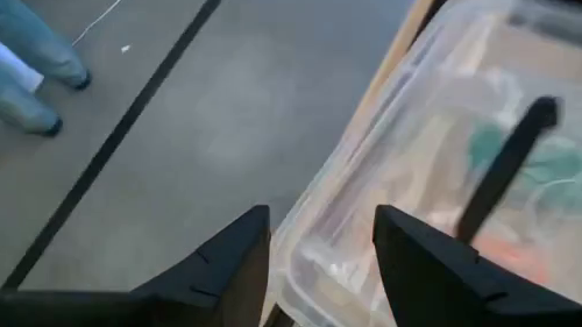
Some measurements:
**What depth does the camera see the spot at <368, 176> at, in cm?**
38.6 cm.

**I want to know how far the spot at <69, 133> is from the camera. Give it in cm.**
149.3 cm.

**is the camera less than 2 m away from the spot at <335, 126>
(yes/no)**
Yes.

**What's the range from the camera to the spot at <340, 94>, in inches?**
49.0 in, roughly.

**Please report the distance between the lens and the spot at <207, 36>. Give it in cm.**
Approximately 151.3 cm.

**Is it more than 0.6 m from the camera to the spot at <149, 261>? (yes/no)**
Yes.

